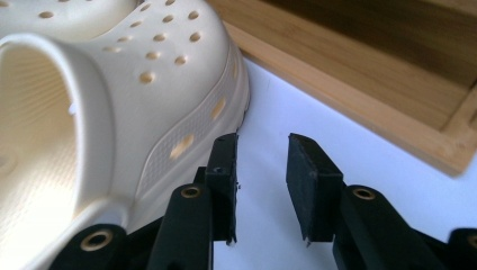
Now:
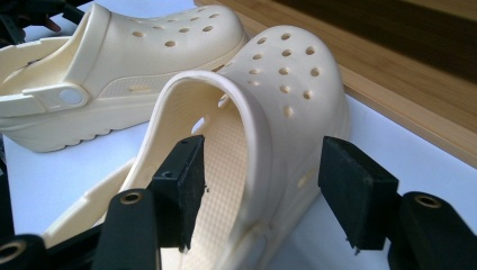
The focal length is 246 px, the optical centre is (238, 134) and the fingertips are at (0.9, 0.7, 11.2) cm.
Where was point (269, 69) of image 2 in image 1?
[143, 36]
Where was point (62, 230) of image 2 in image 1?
out of view
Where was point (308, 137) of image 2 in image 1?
[175, 104]
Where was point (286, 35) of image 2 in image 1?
[171, 0]
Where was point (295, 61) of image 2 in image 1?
[175, 26]
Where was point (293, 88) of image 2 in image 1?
[164, 54]
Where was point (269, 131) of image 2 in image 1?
[110, 97]
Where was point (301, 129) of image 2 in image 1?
[162, 96]
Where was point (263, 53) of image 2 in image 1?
[143, 20]
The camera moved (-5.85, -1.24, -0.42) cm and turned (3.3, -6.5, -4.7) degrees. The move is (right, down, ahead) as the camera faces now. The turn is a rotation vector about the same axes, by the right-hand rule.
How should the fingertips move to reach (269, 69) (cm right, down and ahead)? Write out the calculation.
Match in image 1: (143, 36)
Lens distortion: small
Without the rotation = (143, 36) rotated by (-3.3, 6.5, 4.7) degrees = (183, 49)
Shift in x = 183 - 269 = -86 px
Pixels from centre = 183 - 238 = -55 px
Depth = (focal length * move right - pixels from centre * move ahead) / shift = (246 * (-5.85) - (-55) * (-0.42)) / (-86) = (-1439.1 - 23.1) / (-86) = -1462.2 / (-86) = 17.0 cm
Right of the camera = (x - centre x) * depth / focal length = (269 - 238) * 17.0 / 246 = 2.1 cm
Down from the camera = (y - centre y) * depth / focal length = (69 - 134) * 17.0 / 246 = -4.5 cm
From the fingertips = (right, down, depth) - fingertips = (2.1, -4.5, 17.0) - (0.9, 0.7, 11.2) = (1.2, -5.2, 5.8) cm
If I closed now, would that point be between the fingertips? no
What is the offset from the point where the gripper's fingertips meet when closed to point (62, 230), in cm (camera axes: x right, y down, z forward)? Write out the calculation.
Match in image 1: out of view, so can't triangulate
Depth ≈ 12.0 cm
Right of the camera = (x - centre x) * depth / focal length = (62 - 238) * 12.0 / 246 = -8.6 cm
Down from the camera = (y - centre y) * depth / focal length = (230 - 134) * 12.0 / 246 = 4.7 cm
From the fingertips = (right, down, depth) - fingertips = (-8.6, 4.7, 12.0) - (0.9, 0.7, 11.2) = (-9.5, 4.0, 0.8) cm
If I closed now, would that point be between the fingertips? no
